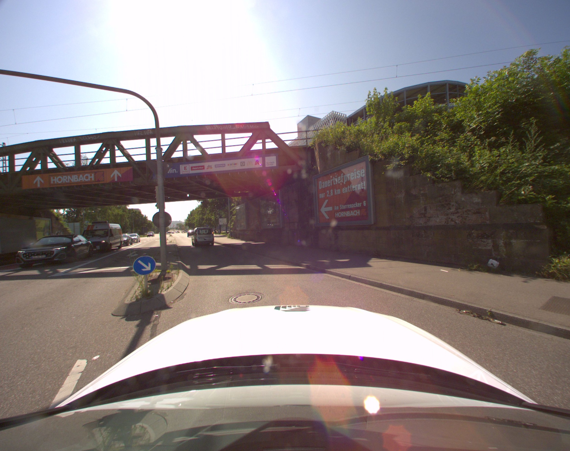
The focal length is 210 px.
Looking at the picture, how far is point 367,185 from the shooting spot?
8881mm

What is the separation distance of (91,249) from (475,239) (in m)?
21.3

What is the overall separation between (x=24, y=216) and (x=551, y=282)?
44.2 meters

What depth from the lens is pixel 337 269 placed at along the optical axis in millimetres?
7163

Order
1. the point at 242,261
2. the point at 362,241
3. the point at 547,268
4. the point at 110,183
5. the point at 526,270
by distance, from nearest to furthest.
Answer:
1. the point at 547,268
2. the point at 526,270
3. the point at 362,241
4. the point at 242,261
5. the point at 110,183

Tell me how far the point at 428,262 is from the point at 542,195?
3172 mm

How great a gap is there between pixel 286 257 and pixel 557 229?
8.61 meters

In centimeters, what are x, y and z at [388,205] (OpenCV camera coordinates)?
(393, -74, 842)

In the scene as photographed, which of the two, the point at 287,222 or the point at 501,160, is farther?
the point at 287,222

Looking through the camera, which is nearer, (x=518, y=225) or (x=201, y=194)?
(x=518, y=225)

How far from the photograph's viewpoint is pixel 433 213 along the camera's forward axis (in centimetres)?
699

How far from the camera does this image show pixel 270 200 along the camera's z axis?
1756cm

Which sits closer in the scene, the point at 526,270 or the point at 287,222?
the point at 526,270

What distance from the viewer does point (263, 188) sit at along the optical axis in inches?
742

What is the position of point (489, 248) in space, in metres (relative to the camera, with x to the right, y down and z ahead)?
(5.39, 0.66, 5.72)

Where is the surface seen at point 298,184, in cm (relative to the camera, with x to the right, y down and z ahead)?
(66, -258, 1414)

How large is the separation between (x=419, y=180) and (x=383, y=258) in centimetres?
318

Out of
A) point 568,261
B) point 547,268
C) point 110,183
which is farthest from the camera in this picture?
point 110,183

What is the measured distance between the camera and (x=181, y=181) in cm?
1506

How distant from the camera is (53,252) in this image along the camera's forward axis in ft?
37.6

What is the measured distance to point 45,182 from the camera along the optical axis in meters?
15.9

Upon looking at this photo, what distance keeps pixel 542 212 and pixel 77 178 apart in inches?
950

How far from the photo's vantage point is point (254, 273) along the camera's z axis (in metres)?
7.60
